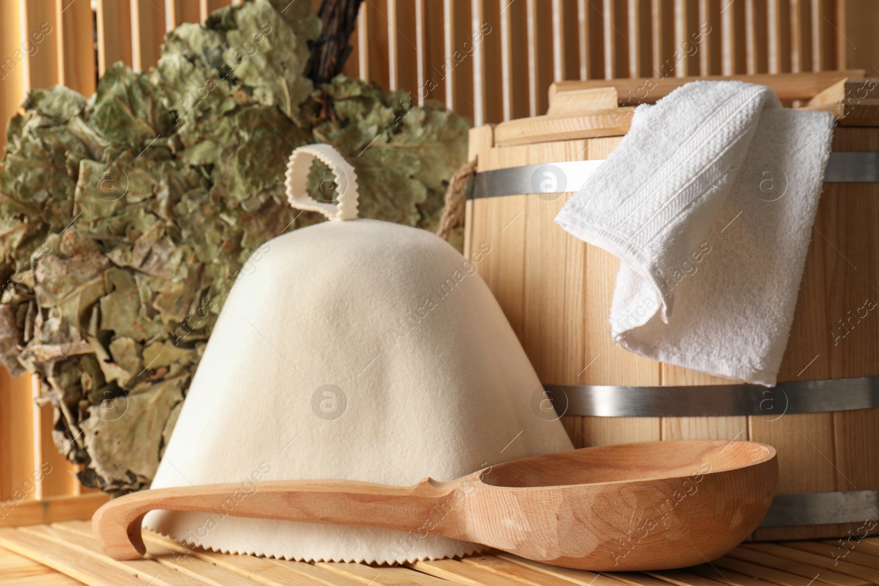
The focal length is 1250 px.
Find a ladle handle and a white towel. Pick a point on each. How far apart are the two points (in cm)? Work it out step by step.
Ladle handle: at (276, 507), depth ≈ 72.1 cm
White towel: at (708, 227), depth ≈ 73.6 cm
Difference in the image plane ≈ 29.9 cm
Depth difference = 73.6 - 72.1 = 1.5 cm
Total distance = √(difference in the image plane² + depth difference²) = √(29.9² + 1.5²) = 29.9 cm
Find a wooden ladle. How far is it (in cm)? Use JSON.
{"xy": [519, 503], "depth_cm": 68.9}
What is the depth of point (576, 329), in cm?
81.2
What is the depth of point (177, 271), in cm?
91.7
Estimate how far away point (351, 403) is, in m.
0.76
